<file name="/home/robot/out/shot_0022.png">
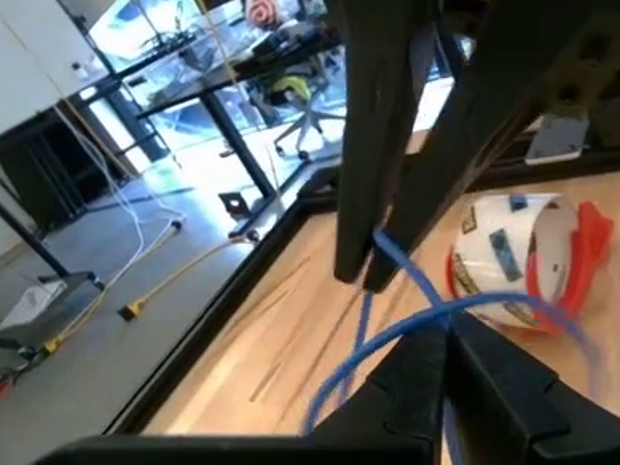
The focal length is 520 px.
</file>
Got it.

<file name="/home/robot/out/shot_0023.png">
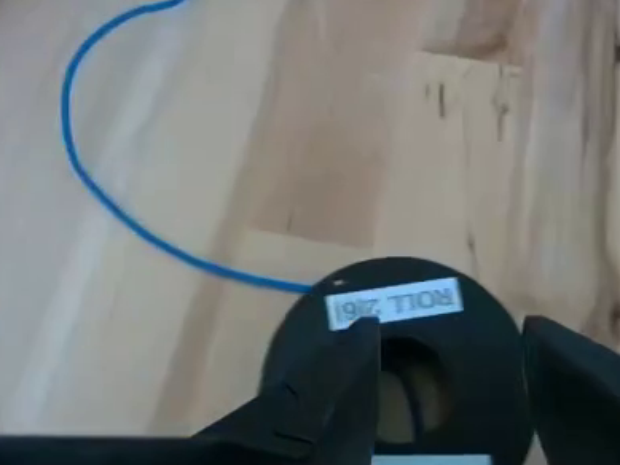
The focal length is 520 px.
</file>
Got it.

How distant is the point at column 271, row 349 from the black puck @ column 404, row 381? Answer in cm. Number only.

4.0

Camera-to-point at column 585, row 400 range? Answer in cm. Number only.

6.6

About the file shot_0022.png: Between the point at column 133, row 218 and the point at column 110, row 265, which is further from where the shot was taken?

point at column 133, row 218

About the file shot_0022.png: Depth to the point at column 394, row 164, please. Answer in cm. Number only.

12.0

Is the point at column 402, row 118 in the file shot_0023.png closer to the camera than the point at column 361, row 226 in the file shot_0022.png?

no

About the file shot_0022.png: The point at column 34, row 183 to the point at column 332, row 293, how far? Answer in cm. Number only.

423.8

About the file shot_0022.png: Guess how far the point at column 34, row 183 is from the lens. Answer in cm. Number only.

417.9

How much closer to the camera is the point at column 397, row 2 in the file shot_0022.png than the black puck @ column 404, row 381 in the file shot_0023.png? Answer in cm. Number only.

4.0

